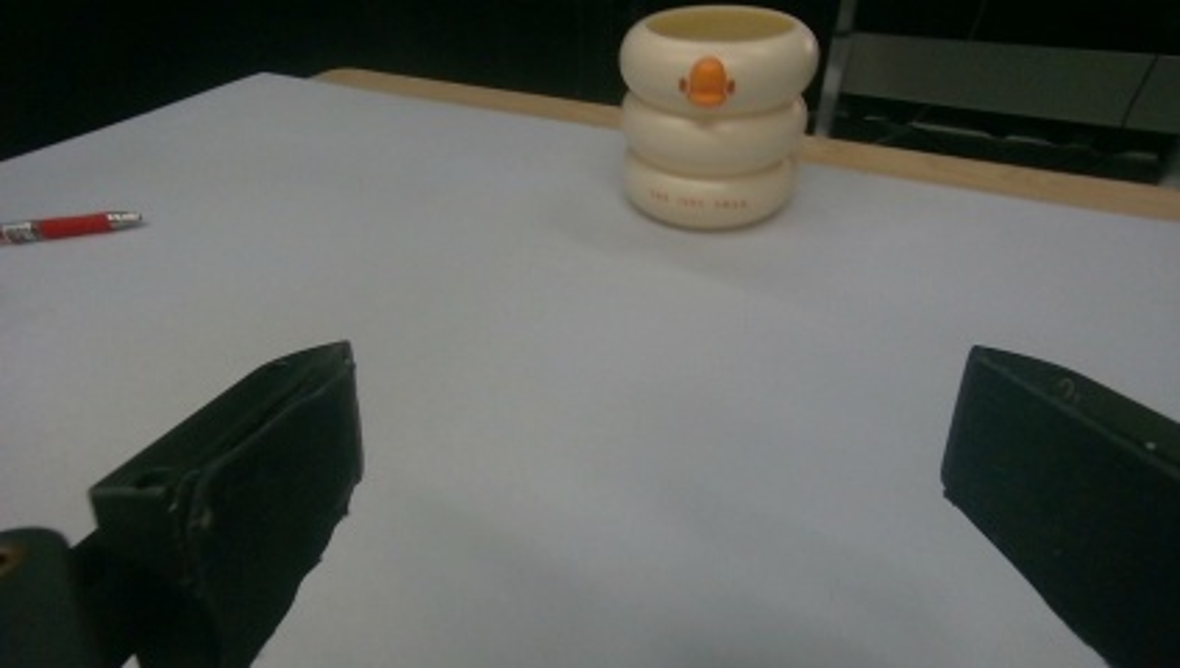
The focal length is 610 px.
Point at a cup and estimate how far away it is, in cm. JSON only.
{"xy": [719, 62], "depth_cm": 28.2}
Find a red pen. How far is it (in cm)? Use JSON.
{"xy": [70, 226], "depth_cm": 36.7}
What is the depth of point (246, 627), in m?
0.063
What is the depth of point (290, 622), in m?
0.180
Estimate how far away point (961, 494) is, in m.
0.087
